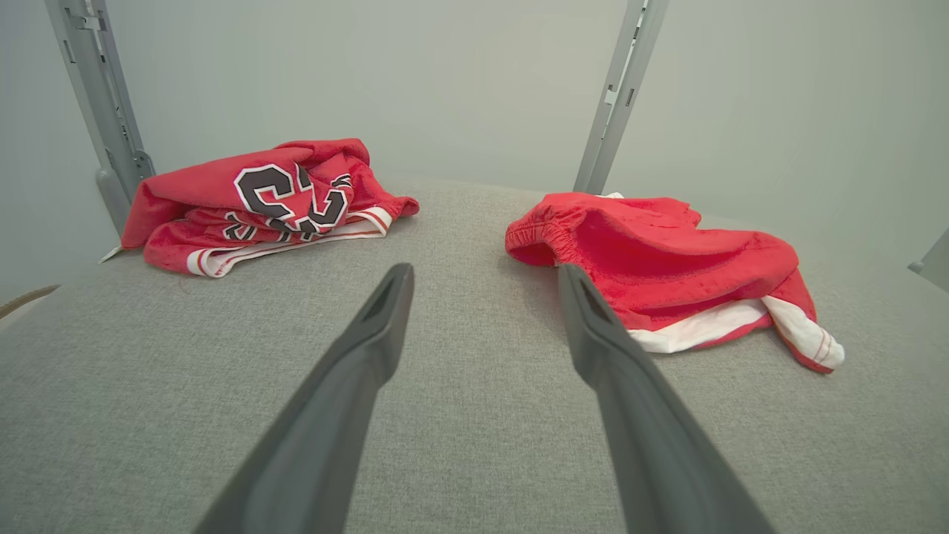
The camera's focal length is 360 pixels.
- What's the garment at 239,208's width? Reply in plain English.
- Close to 3.3 inches.
